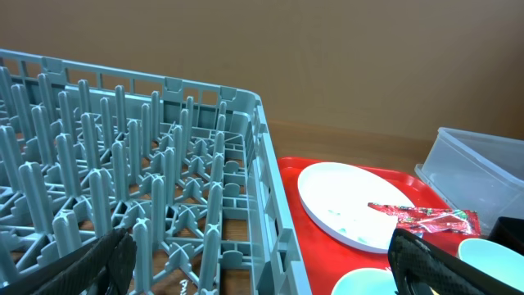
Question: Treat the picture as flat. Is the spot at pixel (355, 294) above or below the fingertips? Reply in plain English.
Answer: The spot at pixel (355, 294) appears below the fingertips in the picture.

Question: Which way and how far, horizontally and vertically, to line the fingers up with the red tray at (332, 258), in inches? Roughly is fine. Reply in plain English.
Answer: It needs 3 in right and 7 in down.

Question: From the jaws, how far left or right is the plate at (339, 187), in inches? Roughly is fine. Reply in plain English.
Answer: That's 5 in right.

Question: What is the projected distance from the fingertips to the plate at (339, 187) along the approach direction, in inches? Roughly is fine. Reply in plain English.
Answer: About 12 in, forward only.

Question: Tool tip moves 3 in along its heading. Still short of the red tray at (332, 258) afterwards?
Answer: Yes

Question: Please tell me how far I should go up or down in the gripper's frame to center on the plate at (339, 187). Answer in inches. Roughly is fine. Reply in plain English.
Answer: It's 7 in down in the gripper's frame.

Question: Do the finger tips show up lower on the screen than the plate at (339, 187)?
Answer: Yes.

